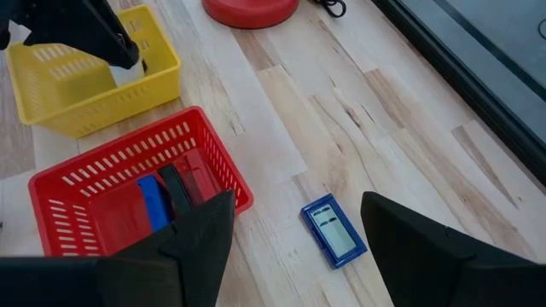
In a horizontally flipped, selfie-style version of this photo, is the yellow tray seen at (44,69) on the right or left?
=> right
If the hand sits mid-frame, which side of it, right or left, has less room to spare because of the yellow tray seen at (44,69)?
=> left
